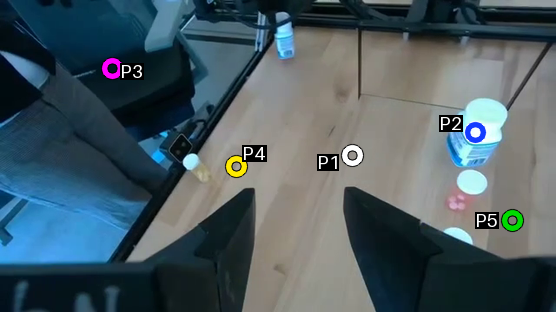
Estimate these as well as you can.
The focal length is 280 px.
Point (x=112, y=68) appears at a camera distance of 1.15 m.
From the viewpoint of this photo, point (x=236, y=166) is 0.51 m away.
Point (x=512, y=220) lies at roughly 0.36 m from the camera.
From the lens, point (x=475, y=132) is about 0.32 m away.
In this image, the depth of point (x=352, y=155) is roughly 0.42 m.
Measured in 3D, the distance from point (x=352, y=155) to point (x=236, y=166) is 0.21 m.
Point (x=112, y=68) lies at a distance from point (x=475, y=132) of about 1.28 m.
